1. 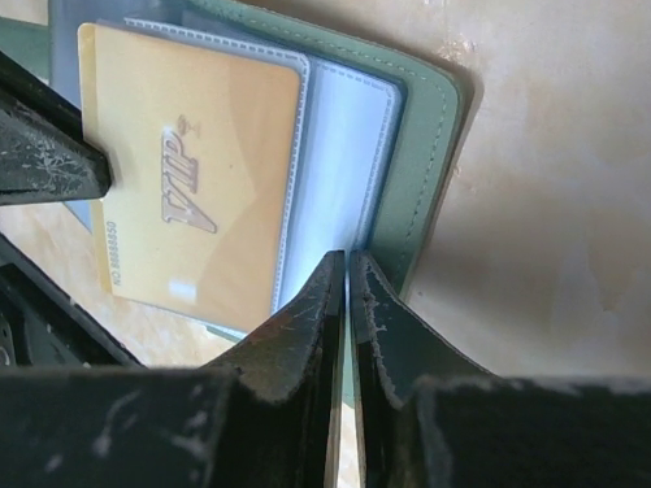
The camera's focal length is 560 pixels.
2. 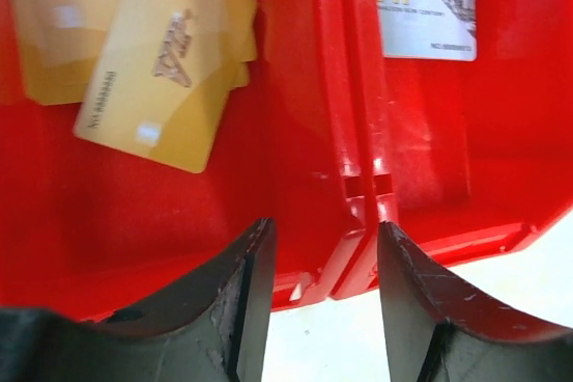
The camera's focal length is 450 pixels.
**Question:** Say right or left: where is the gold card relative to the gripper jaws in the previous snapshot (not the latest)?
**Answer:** Left.

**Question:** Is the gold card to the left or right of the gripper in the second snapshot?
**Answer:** Left.

